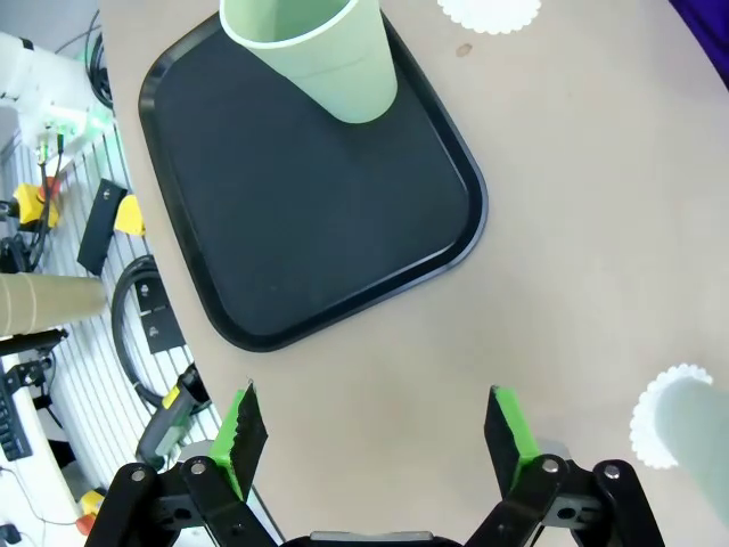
Give me the range from the camera to the tray near (332, 205). I need it in inches. Round it. Digits only.

13

Give me the range from the camera to the surface at (558, 407). I need it in inches. Round it. Digits only.

12

Give me the range from the camera to the surface at (494, 82). I need it in inches. Round it. Digits only.

12

Give me the range from the camera to the surface at (603, 399). I need it in inches. Round it. Digits only.

12

Give me the range from the camera to the surface at (83, 253). I need it in inches. Round it. Digits only.

22

Give me the range from the camera to the surface at (394, 393). I need it in inches. Round it. Digits only.

13

Please tell me the depth of the surface at (539, 403) as seen from the camera. I need it in inches. Round it. Digits only.

12

What's the camera depth reading for the surface at (164, 324), in inches? Round it. Digits only.

21

